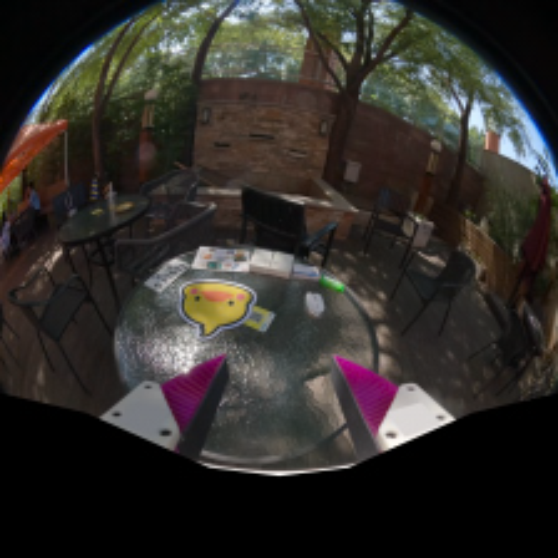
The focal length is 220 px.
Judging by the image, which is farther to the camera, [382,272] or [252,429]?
[382,272]

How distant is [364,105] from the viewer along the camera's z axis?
10.427 ft

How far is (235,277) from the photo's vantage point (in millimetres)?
738

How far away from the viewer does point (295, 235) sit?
126.8 centimetres

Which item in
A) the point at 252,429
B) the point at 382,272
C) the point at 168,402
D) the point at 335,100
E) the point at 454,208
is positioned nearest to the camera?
the point at 168,402

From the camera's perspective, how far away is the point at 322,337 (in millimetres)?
589

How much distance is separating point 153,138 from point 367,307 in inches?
155.24

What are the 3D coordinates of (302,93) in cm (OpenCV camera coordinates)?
(45.3, -359.3, 303.7)

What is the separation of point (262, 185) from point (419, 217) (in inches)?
117.52

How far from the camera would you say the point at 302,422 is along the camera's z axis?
0.387 meters

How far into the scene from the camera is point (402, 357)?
1428 mm

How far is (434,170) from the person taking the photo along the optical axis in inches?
116.46

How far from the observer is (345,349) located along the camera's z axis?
1.847 ft

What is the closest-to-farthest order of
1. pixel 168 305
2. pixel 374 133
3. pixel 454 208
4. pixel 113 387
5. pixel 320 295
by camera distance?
pixel 168 305 < pixel 320 295 < pixel 113 387 < pixel 374 133 < pixel 454 208

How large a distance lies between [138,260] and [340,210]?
230.1cm

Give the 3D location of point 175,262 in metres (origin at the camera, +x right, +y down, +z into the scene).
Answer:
(-0.388, -0.058, 0.750)

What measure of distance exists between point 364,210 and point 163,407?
411.8cm

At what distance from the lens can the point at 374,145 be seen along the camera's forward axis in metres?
3.765

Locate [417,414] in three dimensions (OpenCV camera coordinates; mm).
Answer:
(62, 62, 68)

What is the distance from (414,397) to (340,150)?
14.779 feet

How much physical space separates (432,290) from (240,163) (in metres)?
3.849

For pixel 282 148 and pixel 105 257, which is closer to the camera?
pixel 105 257

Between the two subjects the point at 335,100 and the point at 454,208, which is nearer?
the point at 335,100
